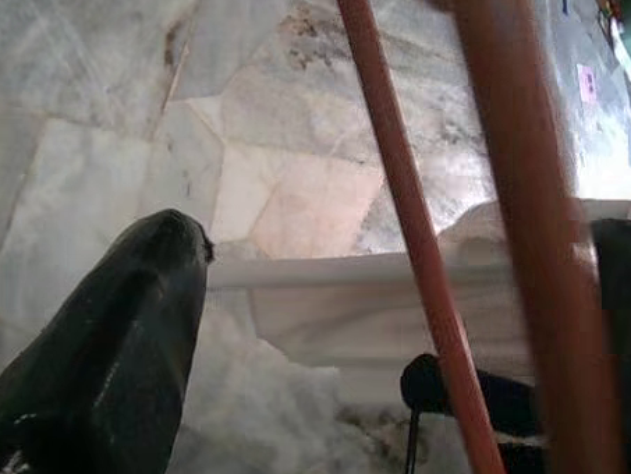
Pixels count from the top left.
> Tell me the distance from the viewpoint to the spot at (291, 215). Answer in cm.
103.8 centimeters.
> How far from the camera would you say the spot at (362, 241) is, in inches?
45.3 inches.
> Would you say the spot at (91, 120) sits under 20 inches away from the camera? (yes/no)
No.
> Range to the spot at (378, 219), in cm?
118.6 centimeters.
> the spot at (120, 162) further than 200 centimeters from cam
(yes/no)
No.
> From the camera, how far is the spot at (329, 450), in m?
1.045 meters.
